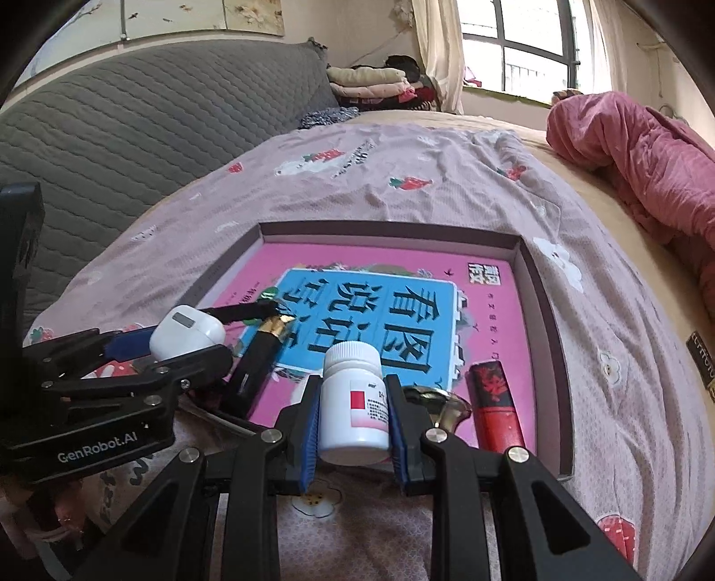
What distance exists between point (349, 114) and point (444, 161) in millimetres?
1073

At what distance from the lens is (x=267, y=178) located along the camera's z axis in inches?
20.05

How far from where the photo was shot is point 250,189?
18.80 inches

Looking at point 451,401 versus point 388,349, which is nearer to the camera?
point 451,401

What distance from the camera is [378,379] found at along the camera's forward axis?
0.104m

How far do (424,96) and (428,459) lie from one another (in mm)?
2233

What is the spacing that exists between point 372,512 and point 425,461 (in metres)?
0.090

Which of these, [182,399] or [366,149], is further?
[366,149]

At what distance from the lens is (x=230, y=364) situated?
0.142m

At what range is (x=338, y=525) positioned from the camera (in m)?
0.121

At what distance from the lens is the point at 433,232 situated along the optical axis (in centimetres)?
26.1

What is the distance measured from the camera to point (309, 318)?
22.2 centimetres

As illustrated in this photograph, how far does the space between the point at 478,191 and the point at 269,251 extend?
1.107 ft

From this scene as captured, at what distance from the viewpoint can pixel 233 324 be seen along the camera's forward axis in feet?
0.751

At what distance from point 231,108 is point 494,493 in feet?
3.761

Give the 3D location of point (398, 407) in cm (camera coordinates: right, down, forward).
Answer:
(1.6, 3.4, 9.3)

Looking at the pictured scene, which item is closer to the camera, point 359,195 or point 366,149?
point 359,195

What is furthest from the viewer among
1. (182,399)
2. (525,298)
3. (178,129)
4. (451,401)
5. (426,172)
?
(178,129)

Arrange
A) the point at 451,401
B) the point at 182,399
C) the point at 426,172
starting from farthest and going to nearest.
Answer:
the point at 426,172 → the point at 182,399 → the point at 451,401

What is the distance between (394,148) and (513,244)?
454 millimetres

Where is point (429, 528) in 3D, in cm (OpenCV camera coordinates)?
(4.1, 11.8, 11.1)

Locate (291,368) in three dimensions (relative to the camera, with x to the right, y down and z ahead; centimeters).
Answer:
(-4.5, 3.9, 18.9)

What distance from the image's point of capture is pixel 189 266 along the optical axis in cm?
30.8
